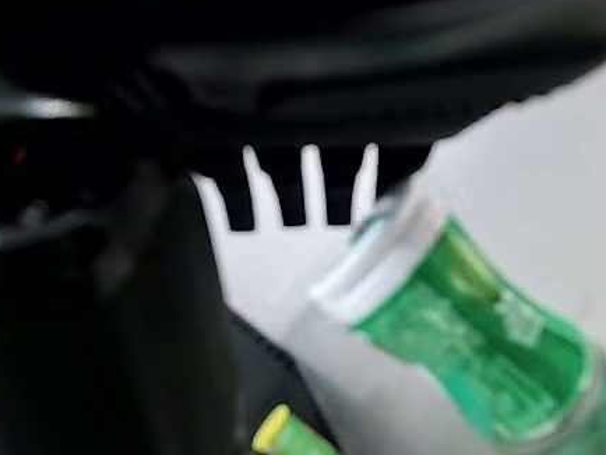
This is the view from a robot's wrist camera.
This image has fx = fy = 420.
(1) Looking at this photo, is the surface at (356, 251) or the surface at (570, 302) farther from where the picture was taken?
Solution: Of the surface at (356, 251) and the surface at (570, 302), the camera is farther from the surface at (570, 302).
(2) Looking at this photo, is the surface at (154, 177) or the surface at (333, 190) farther from where the picture was taken?
Solution: Of the surface at (154, 177) and the surface at (333, 190), the camera is farther from the surface at (333, 190).
(3) Looking at this photo, is the surface at (419, 158) or the surface at (158, 318) farther from where the picture was taken?
Solution: Of the surface at (419, 158) and the surface at (158, 318), the camera is farther from the surface at (419, 158).
(4) What depth does the camera see the surface at (157, 401) at? Measure in cm.
Solution: In this image, the depth of the surface at (157, 401) is roughly 6.9 cm.
(5) What's the distance between the surface at (333, 190) and the surface at (158, 318)? Measure in cm.
Solution: The distance separating the surface at (333, 190) and the surface at (158, 318) is roughly 5.8 cm.
(6) How far is the surface at (154, 177) from the surface at (419, 158)? Measure in cm.
Solution: The vector from the surface at (154, 177) to the surface at (419, 158) has a length of 6.9 cm.
